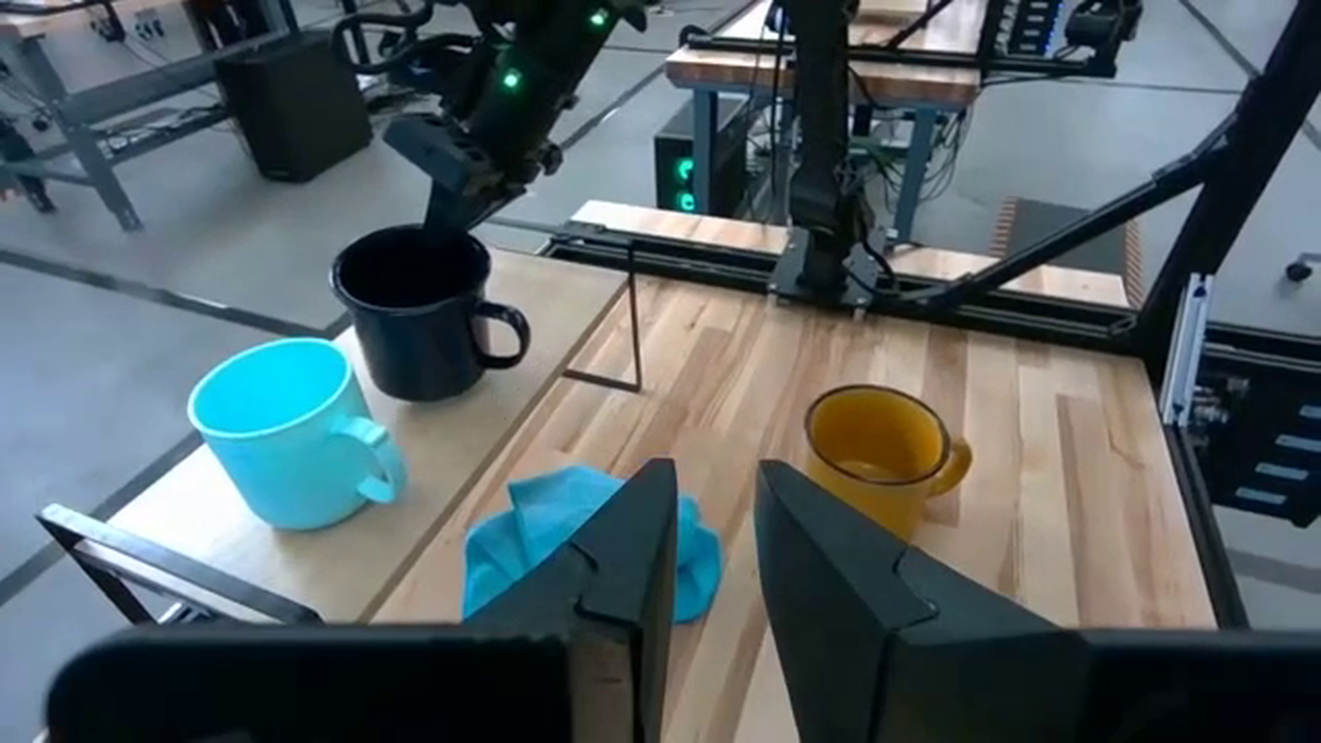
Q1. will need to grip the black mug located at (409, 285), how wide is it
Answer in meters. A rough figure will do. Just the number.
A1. 0.09

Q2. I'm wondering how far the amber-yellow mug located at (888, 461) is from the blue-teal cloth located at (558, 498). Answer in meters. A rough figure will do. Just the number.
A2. 0.29

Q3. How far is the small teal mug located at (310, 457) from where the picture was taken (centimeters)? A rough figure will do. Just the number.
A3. 36

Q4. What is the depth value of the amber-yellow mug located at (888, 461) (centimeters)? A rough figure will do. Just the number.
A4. 59

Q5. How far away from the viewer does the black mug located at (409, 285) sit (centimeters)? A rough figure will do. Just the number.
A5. 48

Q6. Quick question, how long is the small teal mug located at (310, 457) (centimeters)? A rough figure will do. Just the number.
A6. 12

